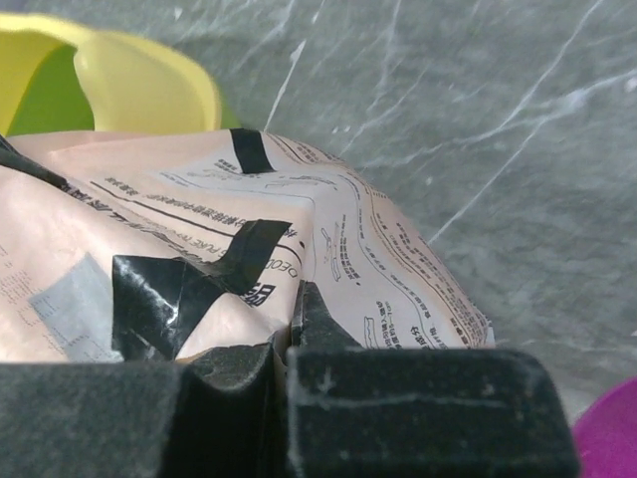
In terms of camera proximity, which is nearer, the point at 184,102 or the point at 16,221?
the point at 16,221

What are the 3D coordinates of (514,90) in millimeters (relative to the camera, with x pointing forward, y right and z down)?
(309, 141, -107)

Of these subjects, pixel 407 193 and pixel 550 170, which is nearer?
pixel 550 170

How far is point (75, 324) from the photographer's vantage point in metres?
0.116

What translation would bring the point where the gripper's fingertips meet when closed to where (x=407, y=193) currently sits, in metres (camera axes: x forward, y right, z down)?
(0.181, 0.075, -0.053)

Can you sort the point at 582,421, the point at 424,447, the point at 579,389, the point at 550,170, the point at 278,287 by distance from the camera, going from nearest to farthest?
1. the point at 424,447
2. the point at 278,287
3. the point at 582,421
4. the point at 579,389
5. the point at 550,170

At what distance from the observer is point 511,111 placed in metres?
0.308

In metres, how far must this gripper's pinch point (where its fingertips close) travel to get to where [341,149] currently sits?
0.232

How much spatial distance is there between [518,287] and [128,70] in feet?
0.955

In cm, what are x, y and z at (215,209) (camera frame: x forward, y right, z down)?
(15.7, -3.8, -1.1)

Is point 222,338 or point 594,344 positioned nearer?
point 222,338

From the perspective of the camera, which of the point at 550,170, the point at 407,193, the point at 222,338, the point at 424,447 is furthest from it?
the point at 407,193

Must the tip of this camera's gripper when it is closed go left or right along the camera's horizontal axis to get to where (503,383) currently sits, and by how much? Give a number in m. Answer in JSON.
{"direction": "right", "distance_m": 0.021}

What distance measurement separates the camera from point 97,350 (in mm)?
114

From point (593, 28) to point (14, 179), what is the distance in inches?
13.78

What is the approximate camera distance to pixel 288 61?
0.401m

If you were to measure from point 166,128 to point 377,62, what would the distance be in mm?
183

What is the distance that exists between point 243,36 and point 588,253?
14.23 inches

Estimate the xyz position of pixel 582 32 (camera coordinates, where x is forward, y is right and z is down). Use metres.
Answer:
(0.296, 0.183, -0.143)

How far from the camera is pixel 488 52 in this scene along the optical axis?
1.056ft

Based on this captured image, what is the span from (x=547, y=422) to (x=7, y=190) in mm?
154

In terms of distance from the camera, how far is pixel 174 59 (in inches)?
12.92

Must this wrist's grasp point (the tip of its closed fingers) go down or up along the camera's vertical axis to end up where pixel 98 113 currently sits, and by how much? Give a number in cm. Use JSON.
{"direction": "up", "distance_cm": 9.5}

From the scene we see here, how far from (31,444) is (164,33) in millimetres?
537

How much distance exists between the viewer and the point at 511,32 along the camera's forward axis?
0.317 meters

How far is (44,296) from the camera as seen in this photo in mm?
119

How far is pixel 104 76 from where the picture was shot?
0.854ft
